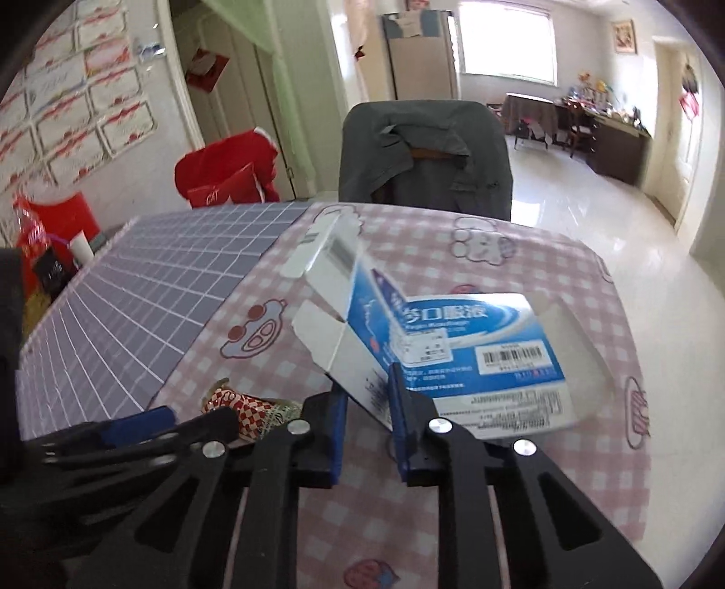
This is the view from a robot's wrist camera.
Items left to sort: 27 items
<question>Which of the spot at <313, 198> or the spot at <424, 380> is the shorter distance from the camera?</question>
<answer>The spot at <424, 380> is closer.</answer>
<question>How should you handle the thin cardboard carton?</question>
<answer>Grip gently to avoid crushing it.</answer>
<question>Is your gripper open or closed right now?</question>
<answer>Your gripper is open.</answer>
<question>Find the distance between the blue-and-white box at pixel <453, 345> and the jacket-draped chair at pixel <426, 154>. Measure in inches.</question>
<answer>approx 30.1 inches</answer>
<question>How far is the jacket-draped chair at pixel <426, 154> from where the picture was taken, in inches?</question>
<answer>Somewhere near 29.3 inches.</answer>
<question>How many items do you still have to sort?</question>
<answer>You have 27 items left to sort.</answer>
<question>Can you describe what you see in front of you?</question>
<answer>A blue-and-white carton with open flaps and a small patterned item lie on a pink checked cloth in front of your gripper, with chairs and a bright room behind.</answer>
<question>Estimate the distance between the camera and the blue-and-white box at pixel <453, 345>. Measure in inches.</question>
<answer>6.3 inches.</answer>
